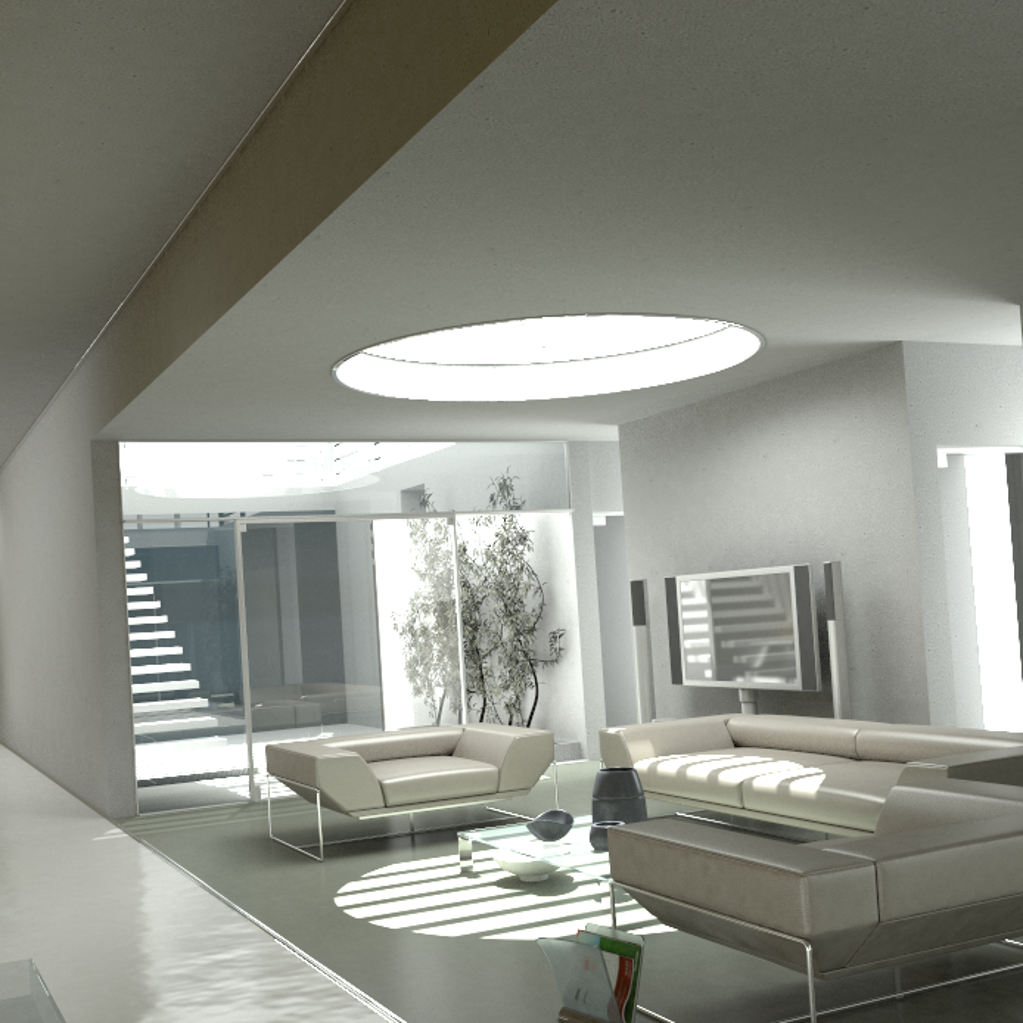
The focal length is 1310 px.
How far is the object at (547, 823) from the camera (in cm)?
619.8
